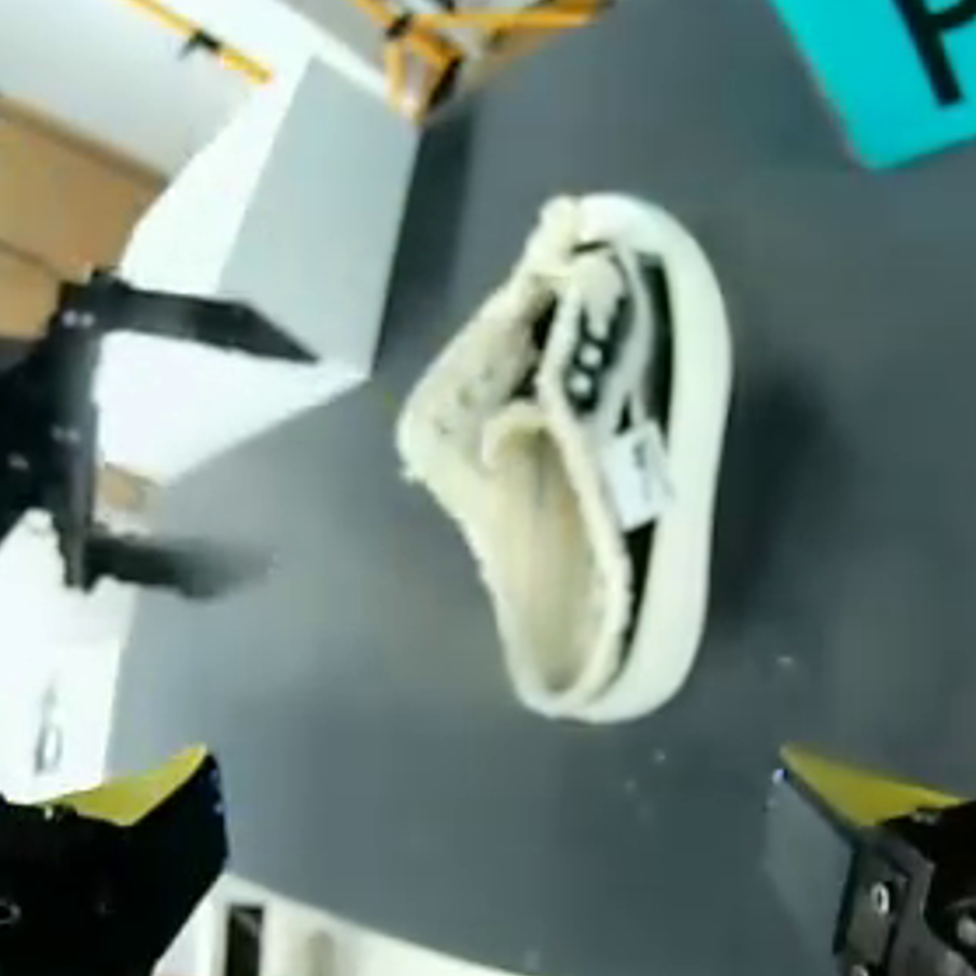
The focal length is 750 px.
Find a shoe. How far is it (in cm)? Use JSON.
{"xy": [561, 428], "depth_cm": 26.9}
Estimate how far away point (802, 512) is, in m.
0.285
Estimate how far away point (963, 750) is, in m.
0.212
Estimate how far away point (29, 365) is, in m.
0.231
